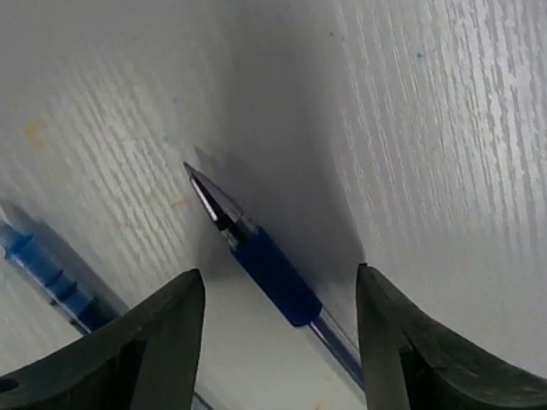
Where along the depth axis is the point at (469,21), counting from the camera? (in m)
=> 0.122 meters
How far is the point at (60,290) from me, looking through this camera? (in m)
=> 0.153 meters
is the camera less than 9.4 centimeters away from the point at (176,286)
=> no
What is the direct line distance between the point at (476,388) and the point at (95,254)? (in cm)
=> 11.5 centimeters
